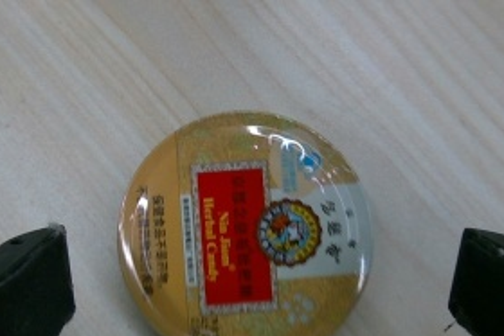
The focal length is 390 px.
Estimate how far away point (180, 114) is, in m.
0.129
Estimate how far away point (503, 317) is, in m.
0.076
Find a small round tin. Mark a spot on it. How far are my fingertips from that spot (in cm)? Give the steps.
Where the fingertips would meet: at (256, 245), depth ≈ 11.2 cm
Small round tin: at (247, 239), depth ≈ 10.5 cm
Ahead = object depth - fingertip depth = 10.5 - 11.2 = -0.7 cm
Right of the fingertips ≈ -0.3 cm
Down from the fingertips ≈ -0.2 cm
Distance = sqrt(ahead^2 + right^2 + down^2) = sqrt((-0.7)^2 + (-0.3)^2 + (-0.2)^2) = 0.8 cm
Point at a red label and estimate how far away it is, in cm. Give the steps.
Position in the image: (231, 189)
Edge pixels: (229, 172), (239, 304)
Apparent size = sqrt((239 - 229)^2 + (304 - 172)^2) = 132 px
Actual size ≈ 3.6 cm
Distance = focal length * actual size / apparent size = 390 * 3.6 / 132 = 10.6 cm
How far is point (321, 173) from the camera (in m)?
0.106
